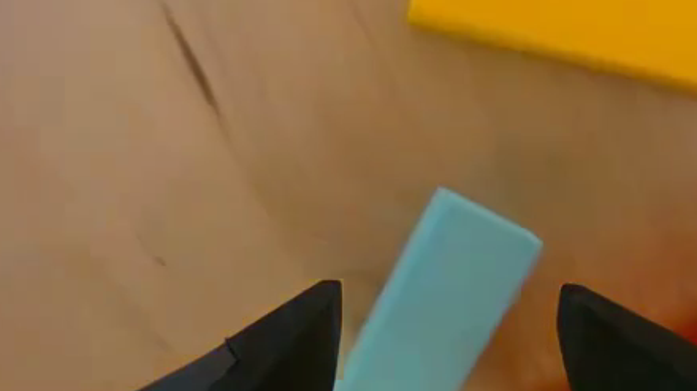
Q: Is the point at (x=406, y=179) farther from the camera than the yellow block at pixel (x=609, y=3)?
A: Yes
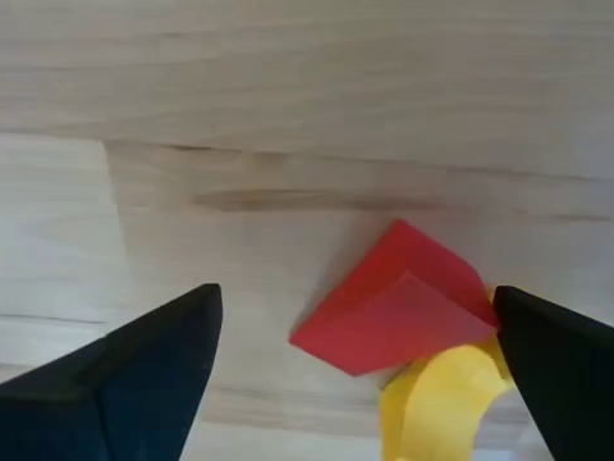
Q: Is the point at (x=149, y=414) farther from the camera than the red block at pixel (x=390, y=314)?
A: No
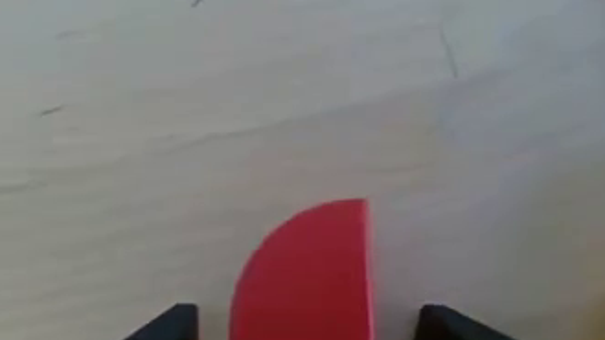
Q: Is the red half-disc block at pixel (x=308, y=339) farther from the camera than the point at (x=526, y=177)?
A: No
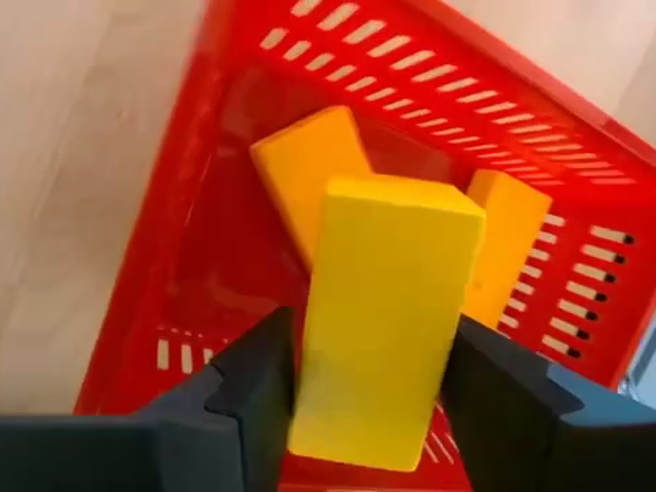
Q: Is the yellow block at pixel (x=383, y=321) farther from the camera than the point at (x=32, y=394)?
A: No
